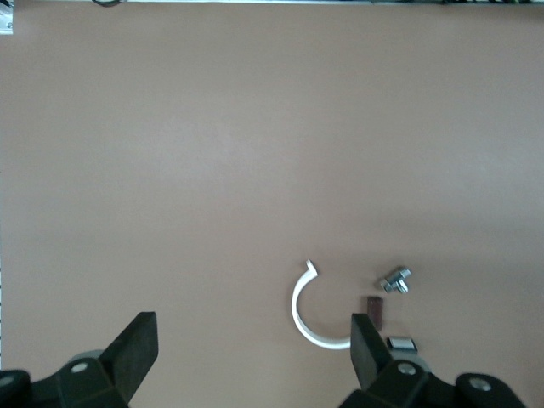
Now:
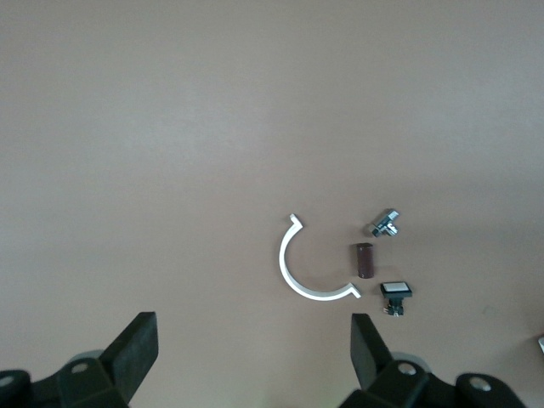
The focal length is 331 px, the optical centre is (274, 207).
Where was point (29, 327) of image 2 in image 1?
[41, 341]
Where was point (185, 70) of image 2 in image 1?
[224, 117]
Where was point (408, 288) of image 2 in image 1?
[414, 346]
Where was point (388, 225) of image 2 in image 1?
[399, 281]
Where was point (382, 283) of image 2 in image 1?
[388, 337]
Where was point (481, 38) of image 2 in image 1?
[500, 118]
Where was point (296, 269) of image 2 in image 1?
[307, 314]
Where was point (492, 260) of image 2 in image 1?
[499, 327]
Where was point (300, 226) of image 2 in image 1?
[315, 273]
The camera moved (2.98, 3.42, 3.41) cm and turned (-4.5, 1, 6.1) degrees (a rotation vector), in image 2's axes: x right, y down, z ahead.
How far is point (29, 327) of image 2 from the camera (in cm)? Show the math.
Same point in image 1: (41, 341)
Lens distortion: small
With the camera's turn undone = (41, 341) rotated by (4.5, -1, -6.1) degrees = (54, 337)
Parallax in x = 54 - 29 = 25 px
Pixels from centre = 54 - 274 = -220 px
Depth = (focal length · move right - pixels from centre · move ahead) / parallax = (331 · 2.98 - (-220) · 3.41) / 25 = (986.38 - (-750.2)) / 25 = 1736.58 / 25 = 69.5 cm
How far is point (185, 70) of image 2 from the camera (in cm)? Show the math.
Same point in image 1: (224, 117)
Lens distortion: small
With the camera's turn undone = (224, 117) rotated by (4.5, -1, -6.1) degrees = (206, 95)
Parallax in y = 95 - 70 = 25 px
Pixels from centre = 95 - 207 = -112 px
Depth = (focal length · move down - pixels from centre · move ahead) / parallax = (331 · 3.42 - (-112) · 3.41) / 25 = (1132.02 - (-381.92)) / 25 = 1513.94 / 25 = 60.6 cm
